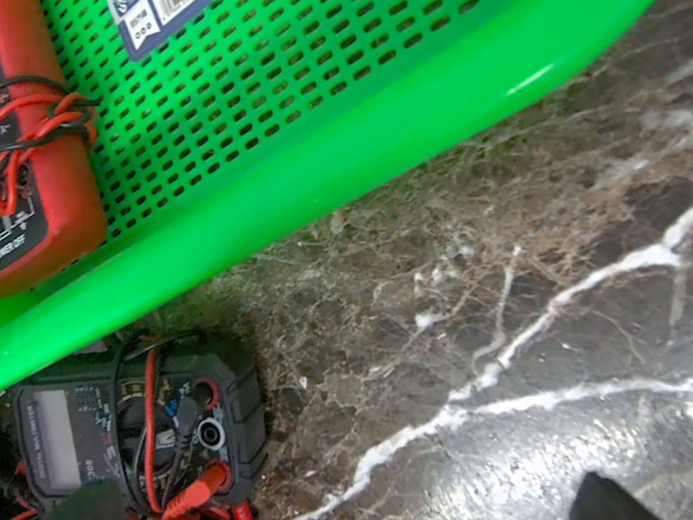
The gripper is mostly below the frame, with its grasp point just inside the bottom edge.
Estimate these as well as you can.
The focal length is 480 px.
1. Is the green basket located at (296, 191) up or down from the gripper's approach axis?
up
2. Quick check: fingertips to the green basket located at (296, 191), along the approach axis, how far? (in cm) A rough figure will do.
4
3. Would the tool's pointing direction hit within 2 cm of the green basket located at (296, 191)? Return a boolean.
false
